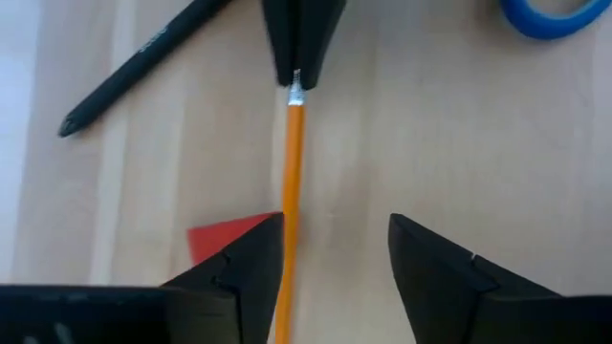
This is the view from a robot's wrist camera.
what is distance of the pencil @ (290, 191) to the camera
14.1 centimeters
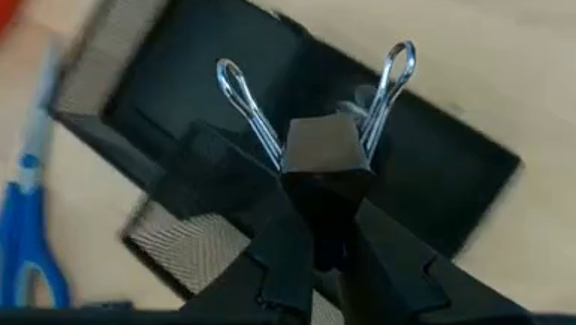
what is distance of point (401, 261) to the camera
7.3 centimeters
